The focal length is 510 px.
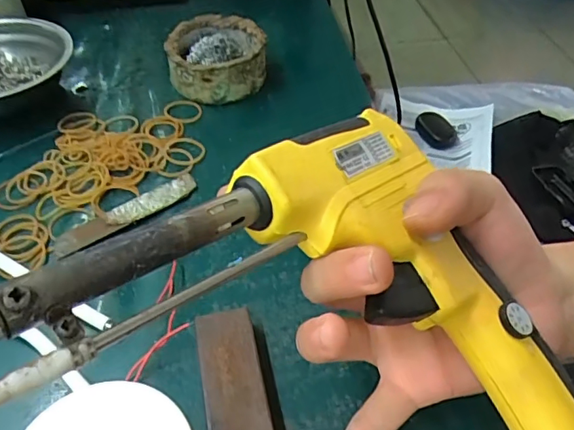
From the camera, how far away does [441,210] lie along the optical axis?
0.18 m

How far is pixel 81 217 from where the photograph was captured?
0.34 meters

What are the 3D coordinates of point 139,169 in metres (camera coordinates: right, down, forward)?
(-0.106, -0.033, 0.366)

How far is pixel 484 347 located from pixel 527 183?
0.97 m

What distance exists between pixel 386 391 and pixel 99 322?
16.1 cm

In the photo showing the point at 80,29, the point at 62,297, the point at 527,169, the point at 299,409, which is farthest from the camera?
the point at 527,169

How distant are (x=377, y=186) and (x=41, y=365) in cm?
12.7

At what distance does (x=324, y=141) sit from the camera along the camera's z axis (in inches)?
7.39

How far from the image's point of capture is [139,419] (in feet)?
0.60

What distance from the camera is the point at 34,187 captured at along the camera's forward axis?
0.36 meters

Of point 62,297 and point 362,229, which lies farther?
point 362,229

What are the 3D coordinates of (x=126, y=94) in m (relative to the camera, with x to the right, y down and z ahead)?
(-0.140, -0.105, 0.444)

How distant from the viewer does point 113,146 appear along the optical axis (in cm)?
37.3

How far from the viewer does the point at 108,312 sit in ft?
0.97

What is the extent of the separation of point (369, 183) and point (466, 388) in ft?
0.31

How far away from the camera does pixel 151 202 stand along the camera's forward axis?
343 mm

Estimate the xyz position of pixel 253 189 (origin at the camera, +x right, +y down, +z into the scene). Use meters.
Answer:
(-0.011, -0.009, 0.168)

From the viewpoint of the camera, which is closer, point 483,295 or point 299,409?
point 483,295

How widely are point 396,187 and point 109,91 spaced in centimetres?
33.8

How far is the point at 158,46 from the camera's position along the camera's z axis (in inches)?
19.60

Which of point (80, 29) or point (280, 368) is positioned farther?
point (80, 29)

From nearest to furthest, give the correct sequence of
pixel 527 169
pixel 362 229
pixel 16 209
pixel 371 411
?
pixel 362 229 → pixel 371 411 → pixel 16 209 → pixel 527 169

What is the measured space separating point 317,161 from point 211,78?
0.26 meters
